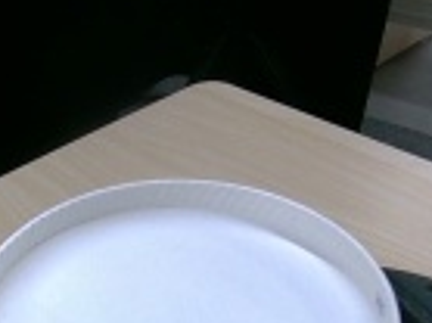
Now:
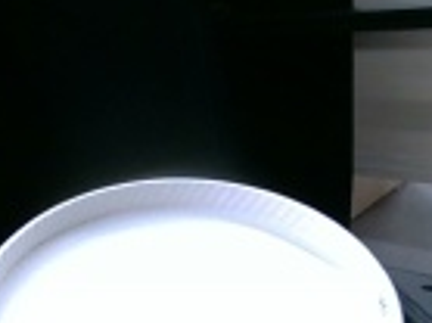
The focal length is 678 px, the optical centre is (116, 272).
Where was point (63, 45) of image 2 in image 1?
out of view
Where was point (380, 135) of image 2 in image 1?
out of view
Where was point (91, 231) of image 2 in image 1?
moved
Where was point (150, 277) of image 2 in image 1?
moved
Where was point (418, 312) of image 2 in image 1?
on the gripper
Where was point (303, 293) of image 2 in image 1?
moved
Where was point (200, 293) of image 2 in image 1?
moved
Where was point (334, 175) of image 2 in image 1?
[364, 17]
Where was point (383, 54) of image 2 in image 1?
out of view
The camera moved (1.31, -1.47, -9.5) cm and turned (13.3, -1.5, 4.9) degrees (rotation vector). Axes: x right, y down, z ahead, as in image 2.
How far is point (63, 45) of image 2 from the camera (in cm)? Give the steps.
Same point in image 1: out of view, so can't triangulate
Depth ≈ 104.3 cm
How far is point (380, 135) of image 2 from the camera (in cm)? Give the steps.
Same point in image 1: out of view, so can't triangulate
Depth ≈ 176.1 cm
